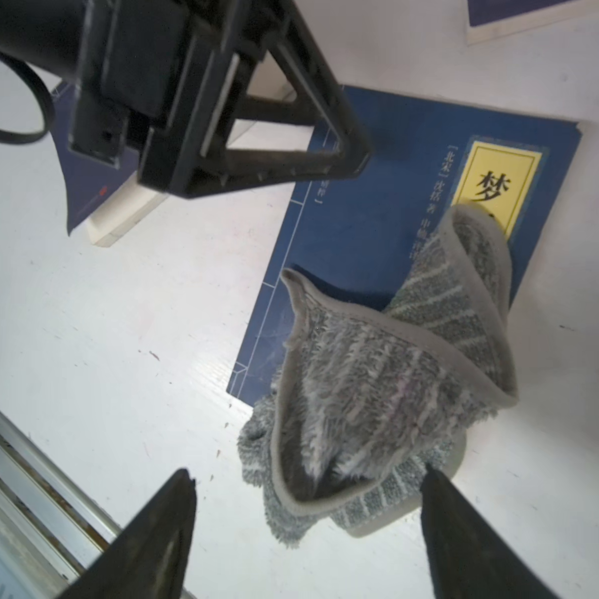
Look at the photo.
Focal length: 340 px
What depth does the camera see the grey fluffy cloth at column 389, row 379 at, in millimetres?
140 millimetres.
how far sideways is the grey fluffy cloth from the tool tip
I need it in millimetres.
37 millimetres to the right.
